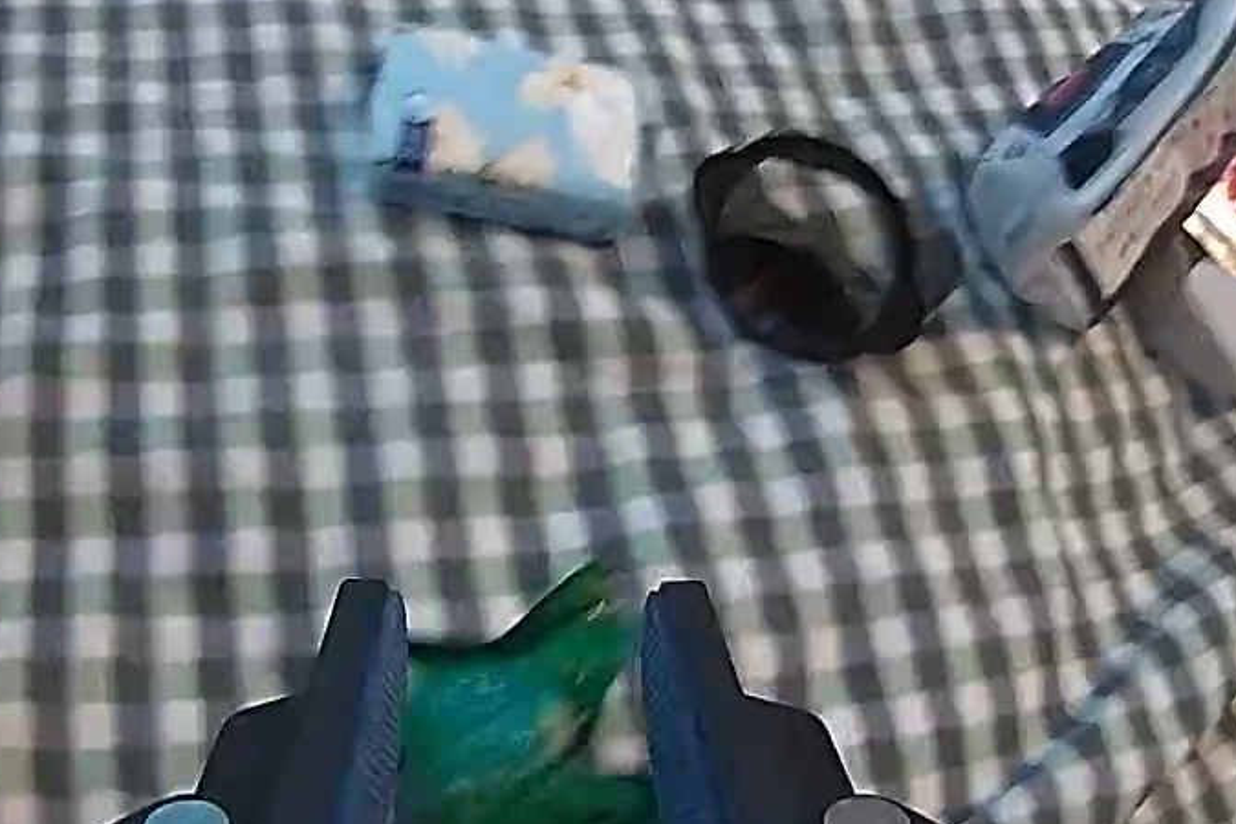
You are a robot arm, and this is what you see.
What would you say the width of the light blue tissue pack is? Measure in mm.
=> 73 mm
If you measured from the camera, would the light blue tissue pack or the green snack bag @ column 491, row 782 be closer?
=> the green snack bag
